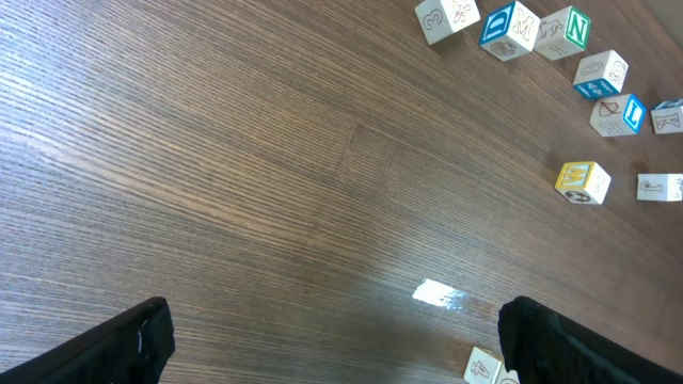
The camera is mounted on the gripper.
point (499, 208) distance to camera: 31.1 cm
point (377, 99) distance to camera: 25.6 cm
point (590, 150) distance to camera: 36.0 cm
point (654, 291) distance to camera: 42.6 cm
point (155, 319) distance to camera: 8.7 cm
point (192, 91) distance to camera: 20.5 cm
